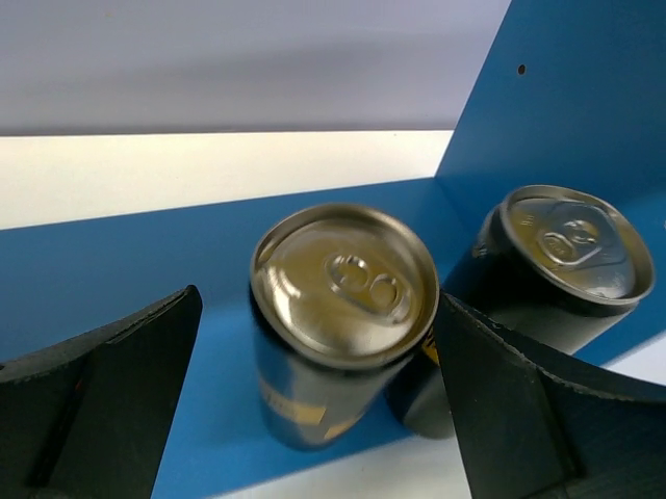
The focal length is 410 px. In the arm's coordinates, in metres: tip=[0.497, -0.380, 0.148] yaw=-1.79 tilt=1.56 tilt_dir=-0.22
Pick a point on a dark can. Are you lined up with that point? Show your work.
Dark can: at (346, 286)
Where the gripper would land if lowered vertically: (315, 300)
Offset right in the picture ≈ 0.005 m
Offset up in the picture ≈ -0.015 m (measured parallel to the ground, though from here the point appears above the landing spot)
Picture right, in the arm's axes = (cos(yaw), sin(yaw)) = (cos(-1.79), sin(-1.79)) = (-0.217, -0.976)
Picture up, in the arm's axes = (-sin(yaw), cos(yaw)) = (0.976, -0.217)
Move = offset right × picture right + offset up × picture up = 0.005 × (-0.217, -0.976) + (-0.015) × (0.976, -0.217) = (-0.016, -0.002) m
Target = tip + move = (0.497, -0.380) + (-0.016, -0.002) = (0.481, -0.382) m
Length of the move = √((-0.016)² + (-0.002)²) = 0.016 m
Lined up (within 0.02 m)? 0.016 < 0.02, so yes
